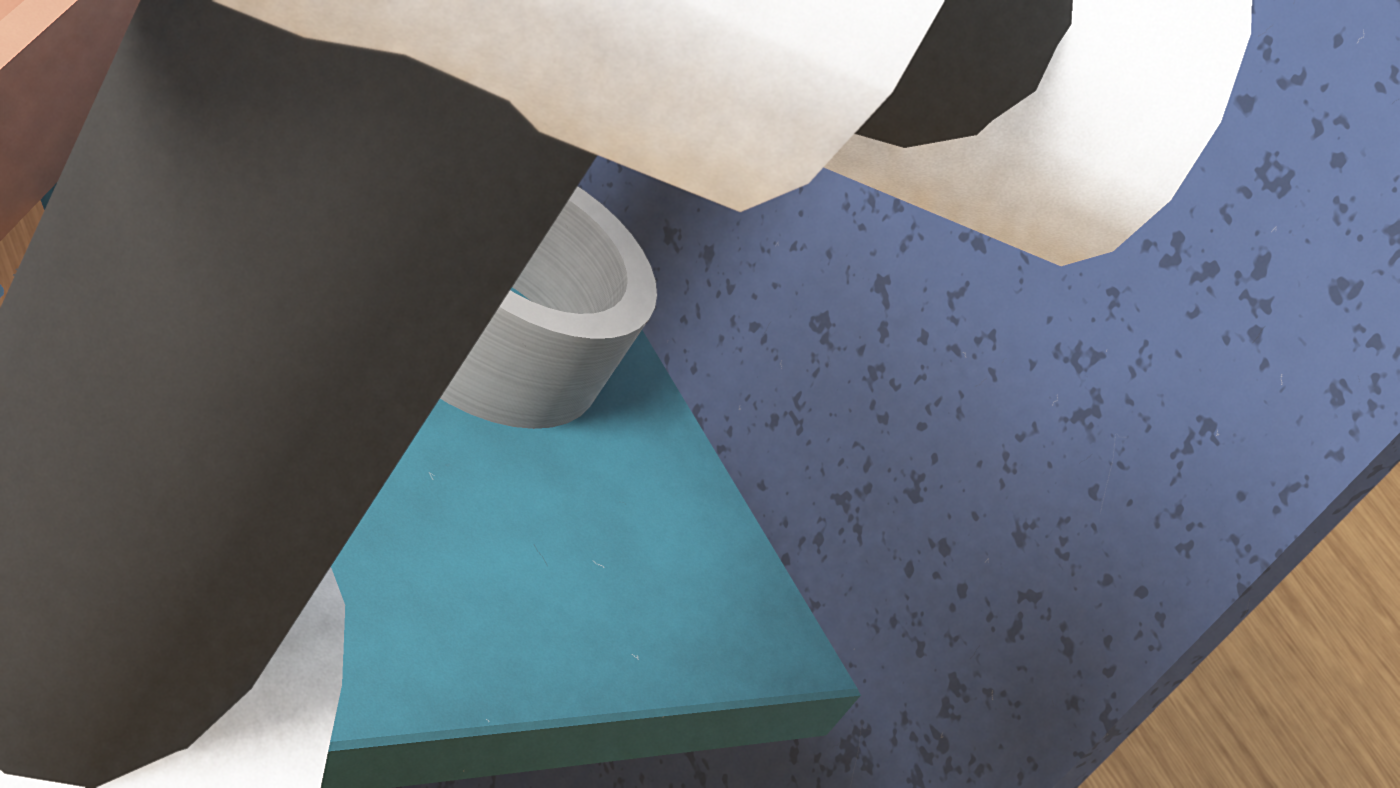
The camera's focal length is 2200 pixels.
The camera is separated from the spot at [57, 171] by 766 millimetres.
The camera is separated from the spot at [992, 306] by 978 millimetres.
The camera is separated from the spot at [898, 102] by 453 millimetres.
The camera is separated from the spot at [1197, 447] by 894 millimetres.
